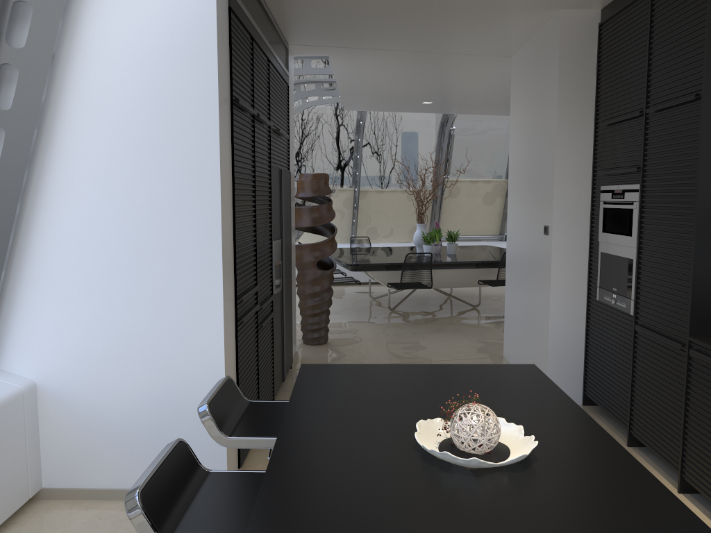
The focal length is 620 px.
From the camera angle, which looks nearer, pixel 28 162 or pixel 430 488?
pixel 430 488

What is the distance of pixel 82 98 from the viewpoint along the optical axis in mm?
3000

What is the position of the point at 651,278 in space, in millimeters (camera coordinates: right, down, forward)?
(1732, 71, 3601)

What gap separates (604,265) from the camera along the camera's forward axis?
14.1ft

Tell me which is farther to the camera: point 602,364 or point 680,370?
point 602,364

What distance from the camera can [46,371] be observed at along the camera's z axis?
3.16 metres

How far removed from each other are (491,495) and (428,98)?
737cm

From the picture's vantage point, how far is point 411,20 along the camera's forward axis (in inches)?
183

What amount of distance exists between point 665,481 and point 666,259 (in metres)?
1.23

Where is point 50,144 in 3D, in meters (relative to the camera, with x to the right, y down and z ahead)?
(-1.50, -0.60, 3.03)

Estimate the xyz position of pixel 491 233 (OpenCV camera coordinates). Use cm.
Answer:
(266, -65, 1208)

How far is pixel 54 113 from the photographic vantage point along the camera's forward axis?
3.01 m

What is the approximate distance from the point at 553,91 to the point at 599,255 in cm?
125

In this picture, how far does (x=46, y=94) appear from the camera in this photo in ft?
9.85

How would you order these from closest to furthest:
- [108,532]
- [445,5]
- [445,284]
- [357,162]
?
[108,532]
[445,5]
[445,284]
[357,162]

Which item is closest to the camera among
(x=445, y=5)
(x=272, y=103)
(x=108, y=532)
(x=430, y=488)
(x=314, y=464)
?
(x=430, y=488)

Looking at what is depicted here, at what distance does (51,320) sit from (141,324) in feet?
1.52

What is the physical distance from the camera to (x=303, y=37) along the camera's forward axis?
5.15 m

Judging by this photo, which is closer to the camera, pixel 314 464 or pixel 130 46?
pixel 314 464

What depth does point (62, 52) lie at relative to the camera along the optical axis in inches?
117

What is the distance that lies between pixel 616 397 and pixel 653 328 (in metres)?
0.72

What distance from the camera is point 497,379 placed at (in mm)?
2434

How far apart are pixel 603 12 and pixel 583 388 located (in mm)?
2731
